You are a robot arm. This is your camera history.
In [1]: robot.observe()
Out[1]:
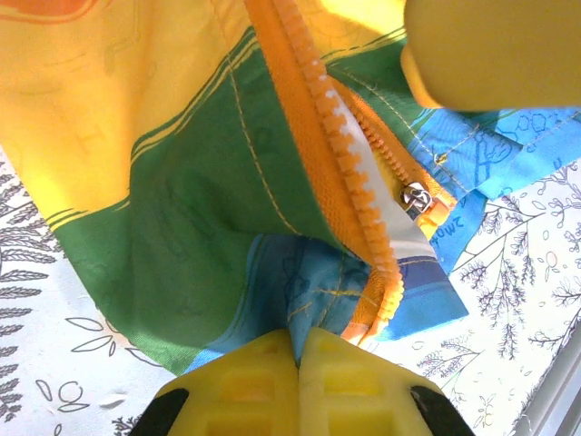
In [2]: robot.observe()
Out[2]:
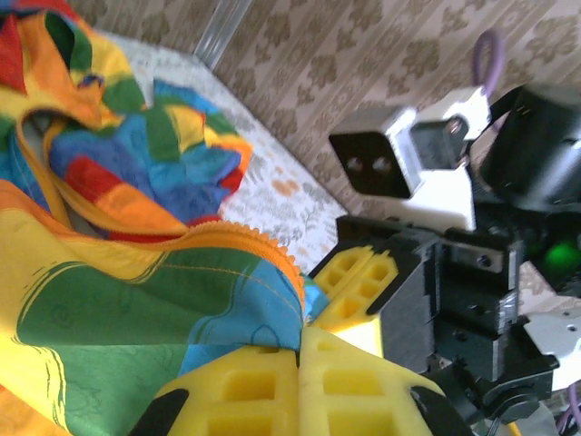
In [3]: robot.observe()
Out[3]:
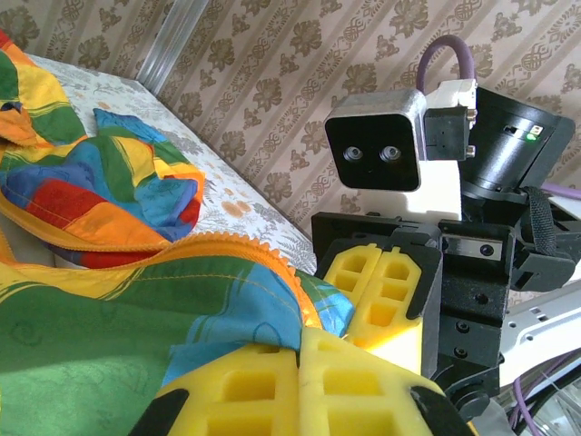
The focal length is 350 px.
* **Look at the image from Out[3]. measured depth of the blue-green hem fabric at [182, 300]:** 94 millimeters.
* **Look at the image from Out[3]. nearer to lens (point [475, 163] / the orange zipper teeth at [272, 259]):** The orange zipper teeth at [272, 259].
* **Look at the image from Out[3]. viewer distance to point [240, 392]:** 73 millimeters.
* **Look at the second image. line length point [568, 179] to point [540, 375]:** 228 millimeters.
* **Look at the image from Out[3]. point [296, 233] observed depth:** 692 millimeters.
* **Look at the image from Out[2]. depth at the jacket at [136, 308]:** 93 millimeters.
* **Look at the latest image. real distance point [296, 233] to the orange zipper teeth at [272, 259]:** 594 millimeters.
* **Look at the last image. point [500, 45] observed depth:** 586 millimeters.
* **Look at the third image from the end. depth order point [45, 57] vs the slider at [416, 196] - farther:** The slider at [416, 196].
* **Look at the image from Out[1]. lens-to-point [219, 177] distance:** 96 millimeters.
